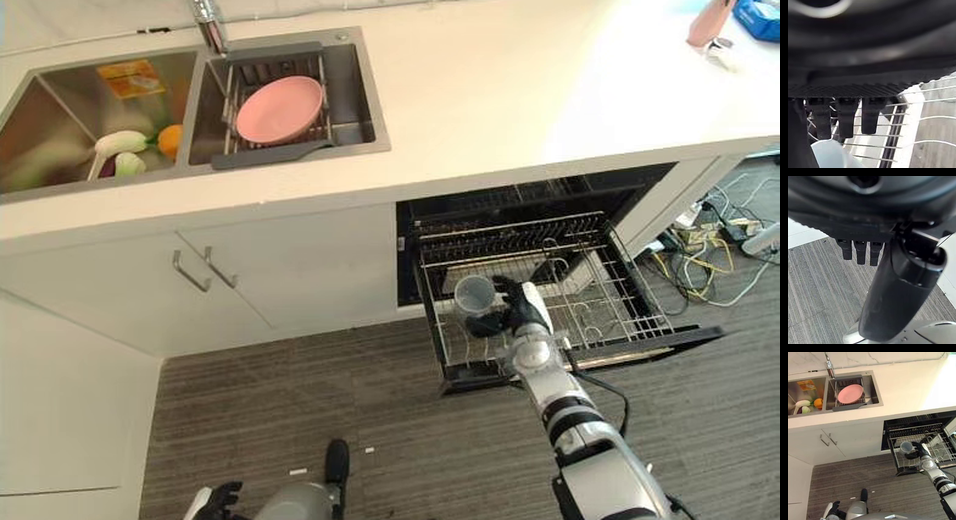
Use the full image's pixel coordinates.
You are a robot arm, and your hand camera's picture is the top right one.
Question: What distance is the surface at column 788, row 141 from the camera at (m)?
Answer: Maybe 0.055 meters.

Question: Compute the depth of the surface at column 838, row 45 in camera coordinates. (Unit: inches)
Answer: Roughly 2.2 inches from the viewpoint.

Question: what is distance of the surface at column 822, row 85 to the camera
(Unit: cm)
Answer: Close to 7.0 centimeters.

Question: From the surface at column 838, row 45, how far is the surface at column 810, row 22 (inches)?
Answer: Somewhere around 0.4 inches.

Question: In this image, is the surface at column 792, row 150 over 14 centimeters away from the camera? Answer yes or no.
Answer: no

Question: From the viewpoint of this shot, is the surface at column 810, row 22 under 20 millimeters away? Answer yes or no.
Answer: no

